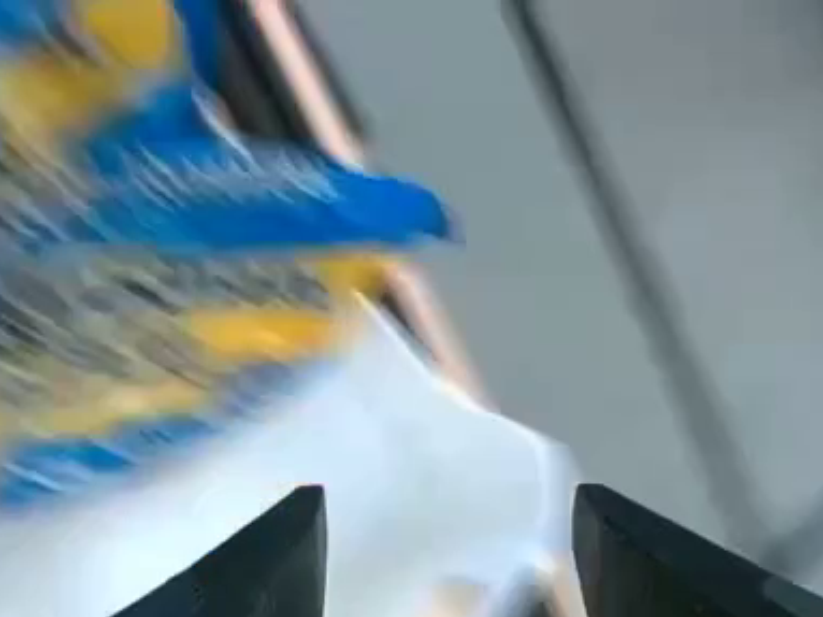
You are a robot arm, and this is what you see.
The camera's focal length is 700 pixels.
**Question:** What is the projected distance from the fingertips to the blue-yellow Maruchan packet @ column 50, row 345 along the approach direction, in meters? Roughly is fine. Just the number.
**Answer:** 0.07

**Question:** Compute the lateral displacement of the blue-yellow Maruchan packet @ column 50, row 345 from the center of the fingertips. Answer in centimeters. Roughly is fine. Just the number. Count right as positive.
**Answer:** -10

